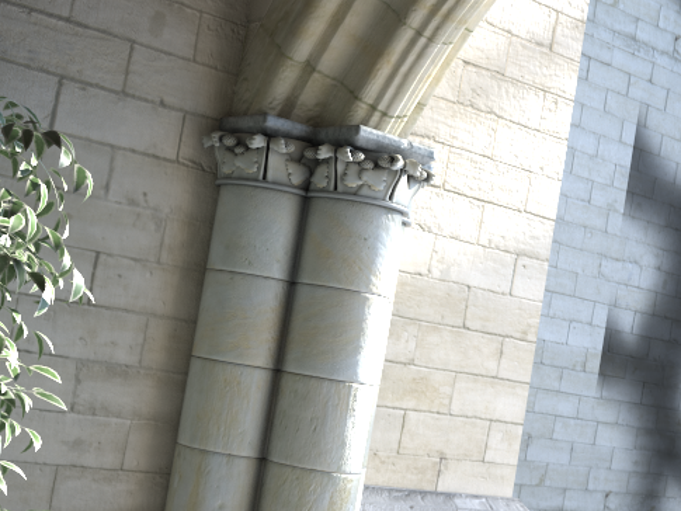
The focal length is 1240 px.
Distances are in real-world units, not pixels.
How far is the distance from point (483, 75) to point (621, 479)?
1558mm

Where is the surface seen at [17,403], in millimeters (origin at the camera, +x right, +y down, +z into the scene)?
(-787, 361, 3009)

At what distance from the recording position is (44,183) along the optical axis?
108 inches

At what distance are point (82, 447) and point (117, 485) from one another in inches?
5.8

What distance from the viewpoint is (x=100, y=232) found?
3.13 m

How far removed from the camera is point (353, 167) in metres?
3.15

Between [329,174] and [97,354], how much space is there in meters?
0.74

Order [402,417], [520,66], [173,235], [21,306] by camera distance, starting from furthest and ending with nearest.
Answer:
[520,66] → [402,417] → [173,235] → [21,306]

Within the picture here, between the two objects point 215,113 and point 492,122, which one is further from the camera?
point 492,122

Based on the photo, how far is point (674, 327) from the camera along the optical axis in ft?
14.4

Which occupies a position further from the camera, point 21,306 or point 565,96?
point 565,96

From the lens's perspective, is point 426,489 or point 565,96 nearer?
point 426,489

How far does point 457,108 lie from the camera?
3.86m

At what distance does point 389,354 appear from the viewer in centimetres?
373

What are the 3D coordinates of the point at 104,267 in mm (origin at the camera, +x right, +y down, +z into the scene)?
(-597, 31, 3141)

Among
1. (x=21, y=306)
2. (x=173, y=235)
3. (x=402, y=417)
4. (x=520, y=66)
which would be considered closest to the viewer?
(x=21, y=306)

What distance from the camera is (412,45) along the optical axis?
3122mm

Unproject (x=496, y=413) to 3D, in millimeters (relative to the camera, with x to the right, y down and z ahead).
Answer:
(503, 511, 4014)

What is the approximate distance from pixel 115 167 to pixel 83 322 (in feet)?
1.31

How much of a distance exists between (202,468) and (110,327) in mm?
428

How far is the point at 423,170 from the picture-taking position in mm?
3276

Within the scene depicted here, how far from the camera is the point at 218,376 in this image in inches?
124

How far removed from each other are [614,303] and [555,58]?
1.01 m
